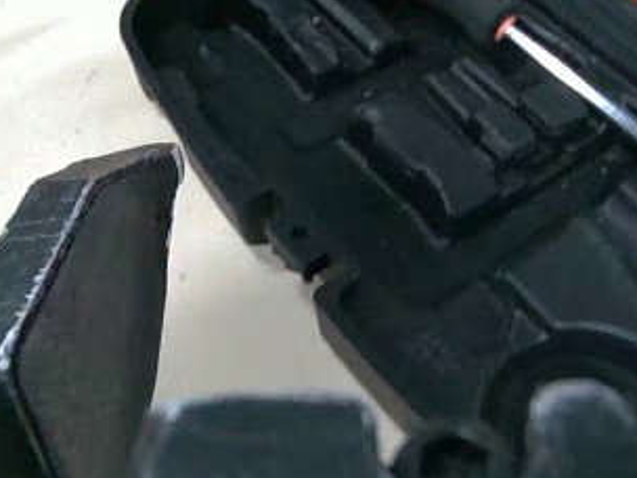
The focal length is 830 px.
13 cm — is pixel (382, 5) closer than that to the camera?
nope
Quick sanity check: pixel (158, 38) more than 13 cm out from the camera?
yep
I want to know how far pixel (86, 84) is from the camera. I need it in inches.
roughly 11.5 in
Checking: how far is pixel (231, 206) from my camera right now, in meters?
roughly 0.238 m
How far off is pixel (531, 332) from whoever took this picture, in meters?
roughly 0.218 m
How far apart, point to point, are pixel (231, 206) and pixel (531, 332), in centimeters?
roughly 9.0 cm
